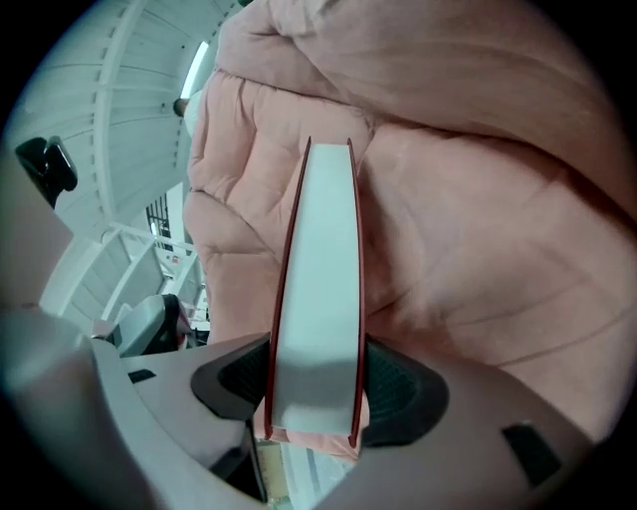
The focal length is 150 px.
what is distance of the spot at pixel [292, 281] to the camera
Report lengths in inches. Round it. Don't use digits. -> three inches
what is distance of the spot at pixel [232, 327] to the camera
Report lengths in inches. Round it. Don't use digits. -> ten inches
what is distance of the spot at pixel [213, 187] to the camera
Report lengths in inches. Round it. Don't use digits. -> fifteen inches
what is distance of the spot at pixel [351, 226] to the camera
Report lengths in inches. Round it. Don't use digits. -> four inches
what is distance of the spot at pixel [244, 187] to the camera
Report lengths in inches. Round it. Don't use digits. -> fifteen inches
